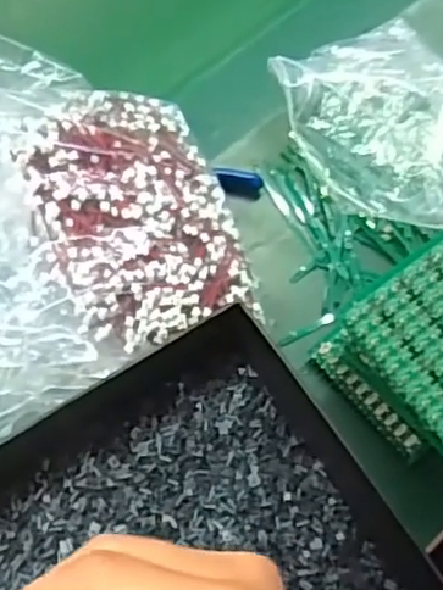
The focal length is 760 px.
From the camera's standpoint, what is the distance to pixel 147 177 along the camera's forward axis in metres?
0.392

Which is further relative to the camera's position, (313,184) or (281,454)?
(313,184)

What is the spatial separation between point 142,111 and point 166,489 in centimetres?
20.3

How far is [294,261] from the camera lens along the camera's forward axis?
1.493 ft

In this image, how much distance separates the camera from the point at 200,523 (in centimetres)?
36.4

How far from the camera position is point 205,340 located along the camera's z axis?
387 mm

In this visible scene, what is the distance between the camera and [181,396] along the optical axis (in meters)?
0.381

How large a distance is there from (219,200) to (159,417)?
12.3 cm

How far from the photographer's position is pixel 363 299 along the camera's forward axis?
1.223 ft

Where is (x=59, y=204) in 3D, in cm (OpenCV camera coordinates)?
(-7.7, -4.3, 36.4)

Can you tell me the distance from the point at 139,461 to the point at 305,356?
0.115m

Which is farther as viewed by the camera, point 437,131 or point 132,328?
point 437,131

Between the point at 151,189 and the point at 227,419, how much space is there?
0.403 ft

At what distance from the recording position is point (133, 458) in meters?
0.370

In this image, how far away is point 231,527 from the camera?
36.2cm

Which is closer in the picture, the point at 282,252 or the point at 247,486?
the point at 247,486

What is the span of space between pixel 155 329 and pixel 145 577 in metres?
0.174

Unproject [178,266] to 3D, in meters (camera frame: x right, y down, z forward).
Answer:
(-0.021, -0.014, 0.381)

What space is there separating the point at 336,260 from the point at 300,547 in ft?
0.560

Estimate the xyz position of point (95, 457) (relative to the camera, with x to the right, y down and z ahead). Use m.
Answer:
(-0.061, 0.080, 0.368)

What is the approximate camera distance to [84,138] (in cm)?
38.7
